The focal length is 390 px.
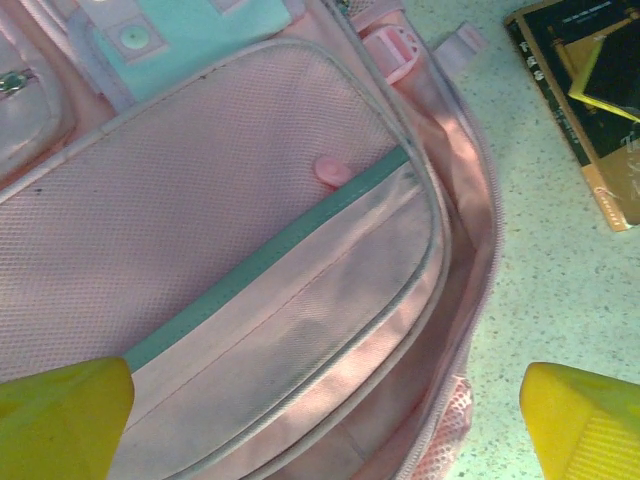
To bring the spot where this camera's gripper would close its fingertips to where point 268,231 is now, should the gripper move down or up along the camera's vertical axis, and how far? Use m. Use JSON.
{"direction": "up", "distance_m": 0.038}

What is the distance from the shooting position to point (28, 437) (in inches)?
2.50

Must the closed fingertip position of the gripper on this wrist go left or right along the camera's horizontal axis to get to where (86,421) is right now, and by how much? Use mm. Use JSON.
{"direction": "left", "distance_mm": 49}

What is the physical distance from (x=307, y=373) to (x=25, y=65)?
0.662 feet

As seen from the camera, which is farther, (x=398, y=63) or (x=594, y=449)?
(x=398, y=63)

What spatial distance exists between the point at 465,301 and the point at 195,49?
0.203 metres

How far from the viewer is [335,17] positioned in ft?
0.772

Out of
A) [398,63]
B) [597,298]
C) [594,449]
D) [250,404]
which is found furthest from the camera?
[597,298]

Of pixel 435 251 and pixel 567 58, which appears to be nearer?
pixel 435 251

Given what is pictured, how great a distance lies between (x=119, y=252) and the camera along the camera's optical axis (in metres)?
0.176

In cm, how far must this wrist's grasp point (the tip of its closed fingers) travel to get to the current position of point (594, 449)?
5.4

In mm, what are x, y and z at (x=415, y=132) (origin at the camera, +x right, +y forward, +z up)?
(53, 216, 60)

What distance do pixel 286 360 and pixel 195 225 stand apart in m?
0.077

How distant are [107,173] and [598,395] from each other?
7.95 inches

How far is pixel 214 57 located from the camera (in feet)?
0.683

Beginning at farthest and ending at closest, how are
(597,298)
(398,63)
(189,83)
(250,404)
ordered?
(597,298) → (398,63) → (189,83) → (250,404)

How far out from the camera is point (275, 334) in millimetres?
180

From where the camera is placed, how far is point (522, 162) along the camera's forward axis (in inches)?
12.66

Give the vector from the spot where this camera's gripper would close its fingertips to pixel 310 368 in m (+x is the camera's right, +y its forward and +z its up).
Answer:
(-0.006, 0.088, -0.026)

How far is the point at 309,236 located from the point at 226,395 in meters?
0.081

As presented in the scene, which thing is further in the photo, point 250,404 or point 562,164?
point 562,164

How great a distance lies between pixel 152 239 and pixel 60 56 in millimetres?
105

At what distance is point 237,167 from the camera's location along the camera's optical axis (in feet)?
0.655

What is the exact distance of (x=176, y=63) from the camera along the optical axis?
20.5 centimetres

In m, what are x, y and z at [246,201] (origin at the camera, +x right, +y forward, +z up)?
(-0.037, 0.195, 0.019)

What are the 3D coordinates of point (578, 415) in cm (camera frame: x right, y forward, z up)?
(4.9, 7.3, -3.4)

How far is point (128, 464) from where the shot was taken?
16.0 cm
